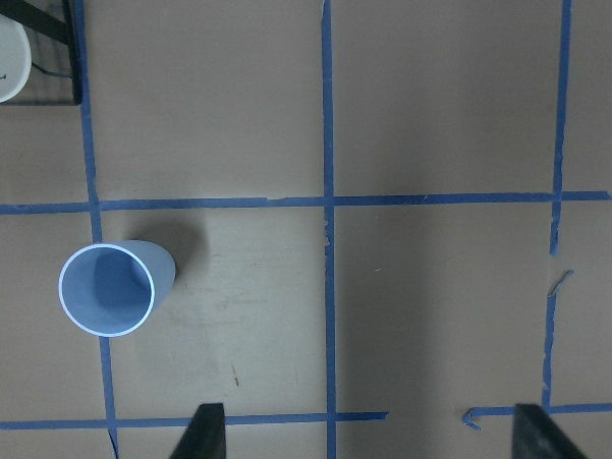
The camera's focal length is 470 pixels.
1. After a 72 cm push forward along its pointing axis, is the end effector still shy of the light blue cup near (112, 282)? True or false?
false
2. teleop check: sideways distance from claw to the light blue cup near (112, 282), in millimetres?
231 mm left
